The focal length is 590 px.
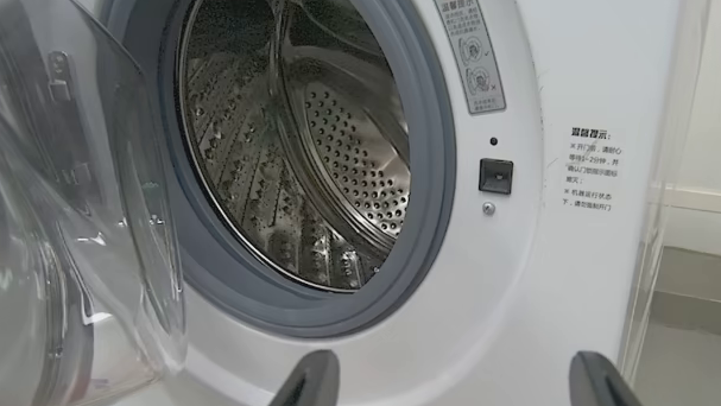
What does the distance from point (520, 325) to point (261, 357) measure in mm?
263

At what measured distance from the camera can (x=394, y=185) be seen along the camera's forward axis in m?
0.79

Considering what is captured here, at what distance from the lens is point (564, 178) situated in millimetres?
326

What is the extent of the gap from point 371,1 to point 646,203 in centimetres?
20.3

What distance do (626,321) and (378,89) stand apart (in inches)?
19.56

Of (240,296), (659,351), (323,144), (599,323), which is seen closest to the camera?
(599,323)

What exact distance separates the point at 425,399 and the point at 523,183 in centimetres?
18.5

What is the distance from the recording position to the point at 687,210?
3.561 feet

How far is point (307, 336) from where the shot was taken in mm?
495

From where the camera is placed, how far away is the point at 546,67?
31.4cm

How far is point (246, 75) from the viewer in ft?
2.27

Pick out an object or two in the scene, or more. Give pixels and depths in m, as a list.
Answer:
- door latch socket (495,175): 0.365 m

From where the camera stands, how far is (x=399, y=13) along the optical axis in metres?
0.36

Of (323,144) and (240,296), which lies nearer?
(240,296)

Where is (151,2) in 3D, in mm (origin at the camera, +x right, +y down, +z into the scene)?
(-158, -151, 482)

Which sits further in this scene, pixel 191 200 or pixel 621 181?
pixel 191 200

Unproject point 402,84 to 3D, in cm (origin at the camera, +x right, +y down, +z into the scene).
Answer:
(2.6, -7.4, 37.7)

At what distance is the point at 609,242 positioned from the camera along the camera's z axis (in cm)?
32.2
